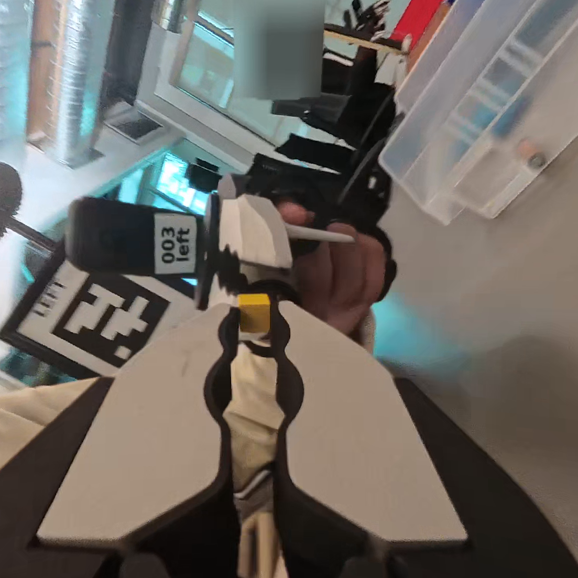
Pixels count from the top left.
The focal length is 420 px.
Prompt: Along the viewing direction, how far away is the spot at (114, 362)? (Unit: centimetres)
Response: 70.1 cm

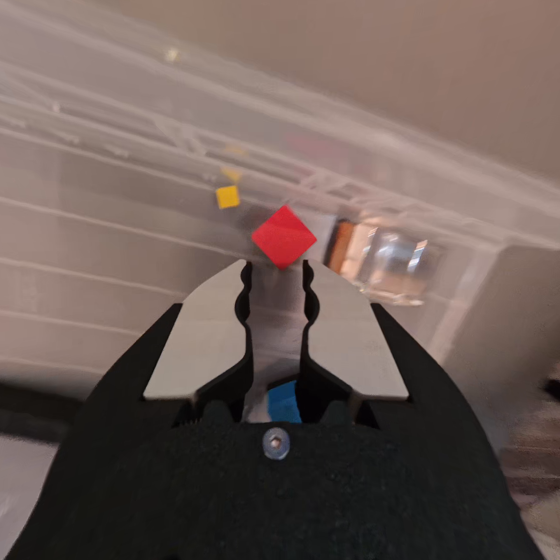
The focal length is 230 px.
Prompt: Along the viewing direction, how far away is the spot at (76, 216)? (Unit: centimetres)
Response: 13.3 cm

